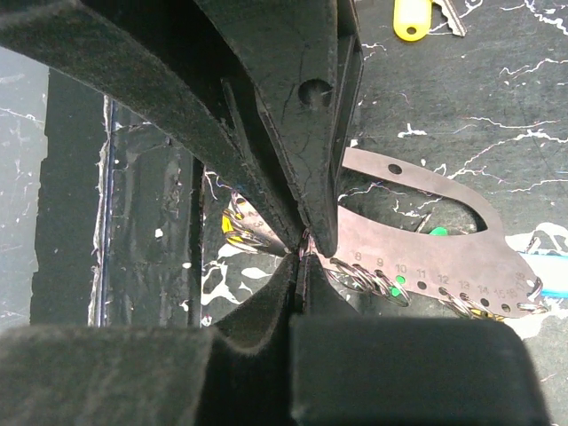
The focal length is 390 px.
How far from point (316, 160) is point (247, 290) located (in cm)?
14.9

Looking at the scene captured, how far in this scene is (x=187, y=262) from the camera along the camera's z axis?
255mm

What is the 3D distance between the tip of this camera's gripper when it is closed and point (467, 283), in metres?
0.082

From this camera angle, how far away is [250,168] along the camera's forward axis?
112 millimetres

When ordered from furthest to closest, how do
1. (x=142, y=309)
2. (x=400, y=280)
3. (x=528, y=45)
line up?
1. (x=142, y=309)
2. (x=528, y=45)
3. (x=400, y=280)

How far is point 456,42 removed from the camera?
221mm

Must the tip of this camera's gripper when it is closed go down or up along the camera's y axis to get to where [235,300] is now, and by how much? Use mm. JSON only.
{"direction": "down", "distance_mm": 35}

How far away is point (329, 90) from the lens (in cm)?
8.8

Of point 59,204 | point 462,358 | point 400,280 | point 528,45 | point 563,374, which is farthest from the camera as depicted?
point 59,204

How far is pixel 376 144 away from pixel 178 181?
0.433 feet

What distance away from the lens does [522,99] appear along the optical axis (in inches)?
8.12

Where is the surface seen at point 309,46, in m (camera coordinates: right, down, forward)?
(0.005, -0.032, 0.074)

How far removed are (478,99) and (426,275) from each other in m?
0.115

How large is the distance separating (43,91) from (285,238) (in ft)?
0.861

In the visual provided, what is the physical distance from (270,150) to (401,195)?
0.410ft

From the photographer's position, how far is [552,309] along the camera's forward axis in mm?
190

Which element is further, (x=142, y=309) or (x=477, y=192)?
(x=142, y=309)

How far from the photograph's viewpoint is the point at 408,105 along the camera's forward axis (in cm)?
22.4

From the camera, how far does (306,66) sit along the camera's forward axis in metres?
0.079

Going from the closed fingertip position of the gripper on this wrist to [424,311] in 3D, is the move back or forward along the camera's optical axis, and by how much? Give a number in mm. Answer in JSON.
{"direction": "forward", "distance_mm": 59}

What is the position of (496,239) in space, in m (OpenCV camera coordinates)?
(0.107, 0.013, 0.183)

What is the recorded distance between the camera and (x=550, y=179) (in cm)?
19.7

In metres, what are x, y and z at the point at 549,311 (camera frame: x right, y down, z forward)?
(0.141, 0.052, 0.190)

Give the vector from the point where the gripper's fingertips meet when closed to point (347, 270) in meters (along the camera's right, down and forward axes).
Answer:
(0.022, 0.006, 0.020)

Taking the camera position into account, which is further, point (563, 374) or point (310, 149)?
point (563, 374)

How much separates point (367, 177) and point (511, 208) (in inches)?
3.22
